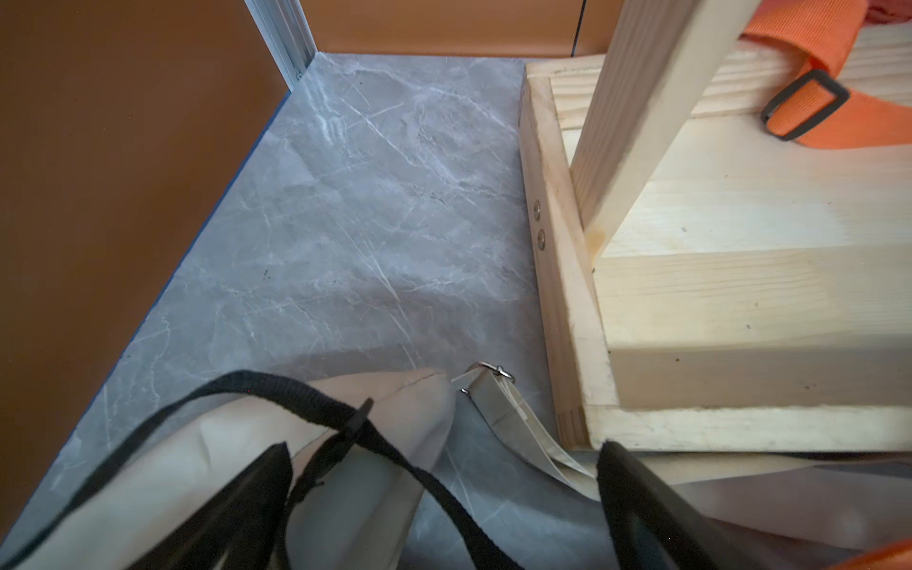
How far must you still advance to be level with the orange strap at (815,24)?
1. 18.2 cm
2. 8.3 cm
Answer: 1
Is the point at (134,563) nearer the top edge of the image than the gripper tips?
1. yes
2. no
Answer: 2
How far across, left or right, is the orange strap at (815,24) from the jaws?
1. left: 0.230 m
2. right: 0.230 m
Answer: 2
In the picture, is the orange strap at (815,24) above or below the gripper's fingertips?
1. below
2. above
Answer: 2
